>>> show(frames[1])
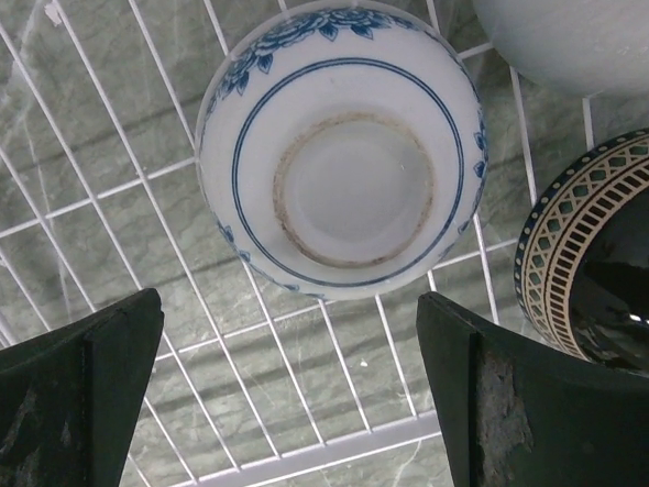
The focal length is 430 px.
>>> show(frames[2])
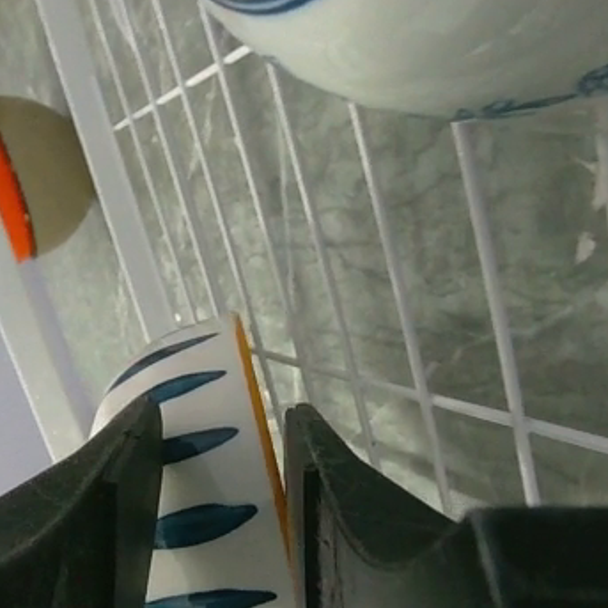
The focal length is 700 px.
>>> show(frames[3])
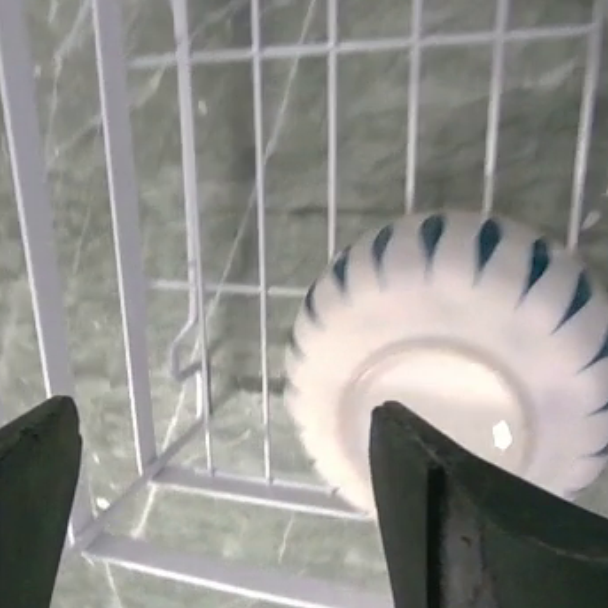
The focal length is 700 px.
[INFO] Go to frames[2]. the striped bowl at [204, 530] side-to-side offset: left 0.7 centimetres
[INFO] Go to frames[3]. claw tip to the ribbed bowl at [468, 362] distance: 7.9 centimetres
